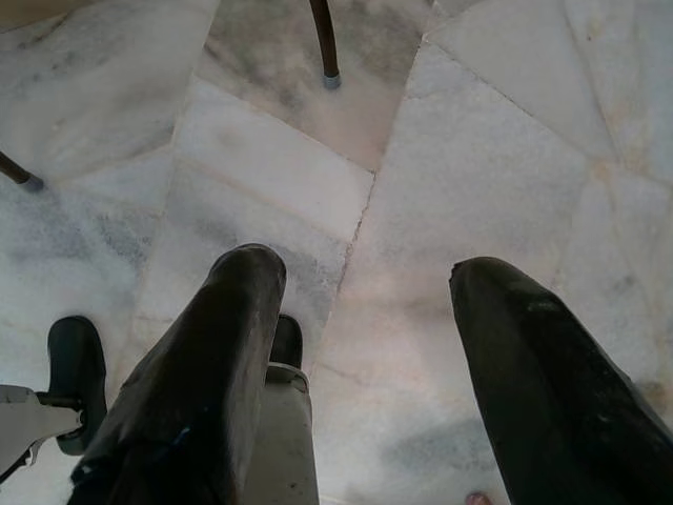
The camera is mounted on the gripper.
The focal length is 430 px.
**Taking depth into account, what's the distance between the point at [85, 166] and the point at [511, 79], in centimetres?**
69.0 cm

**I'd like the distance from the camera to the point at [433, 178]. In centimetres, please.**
67.1 cm

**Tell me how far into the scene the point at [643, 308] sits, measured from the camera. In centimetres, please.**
69.4 cm

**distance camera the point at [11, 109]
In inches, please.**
25.0 in

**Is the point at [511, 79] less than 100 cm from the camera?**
Yes

